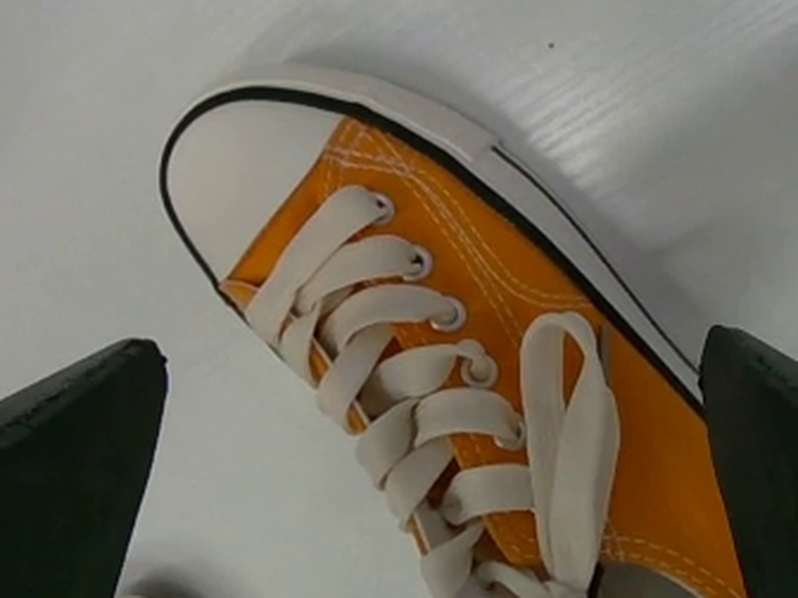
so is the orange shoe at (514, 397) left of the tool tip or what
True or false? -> false
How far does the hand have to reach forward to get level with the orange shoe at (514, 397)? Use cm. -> 3.5 cm
